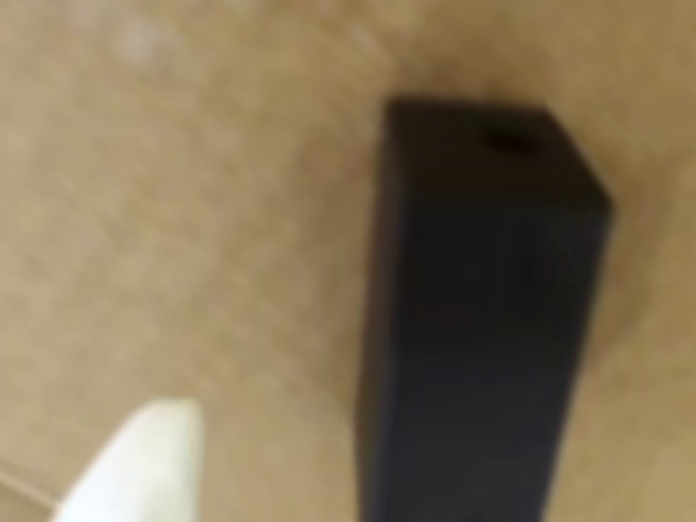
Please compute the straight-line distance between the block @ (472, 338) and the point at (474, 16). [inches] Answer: 1
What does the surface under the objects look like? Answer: A plain tan or brown surface.
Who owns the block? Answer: Can't tell from the photo.
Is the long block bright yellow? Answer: No, it's black or very dark.
